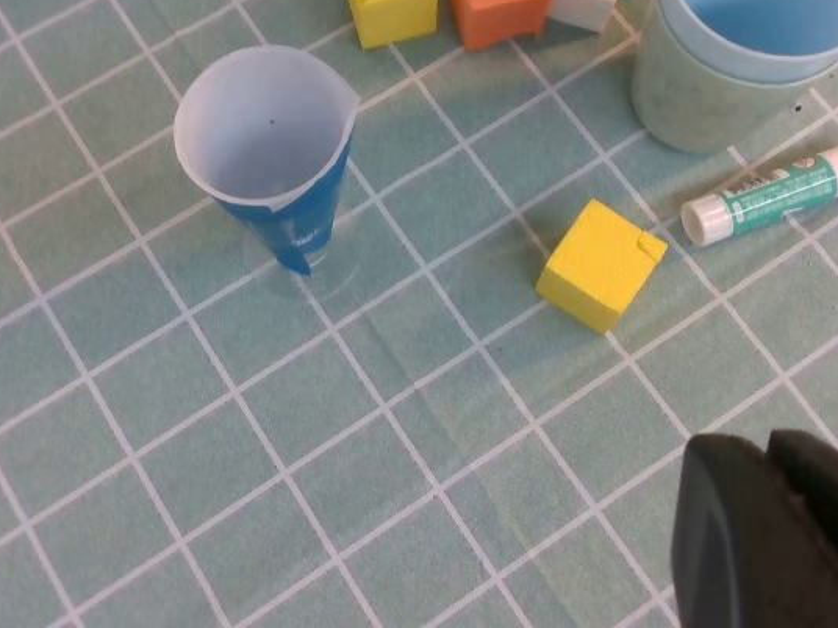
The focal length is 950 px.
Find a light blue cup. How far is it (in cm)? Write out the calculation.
Position in the image: (266, 121)
Edges: (225, 206), (343, 81)
Size in pixels = √((343 - 225)² + (206 - 81)²) = 172 px
Actual size ≈ 5.5 cm
Depth = focal length · actual size / size in pixels = 950 · 5.5 / 172 = 30.4 cm
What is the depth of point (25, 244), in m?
0.41
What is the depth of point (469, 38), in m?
0.43
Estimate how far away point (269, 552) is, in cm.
37.4
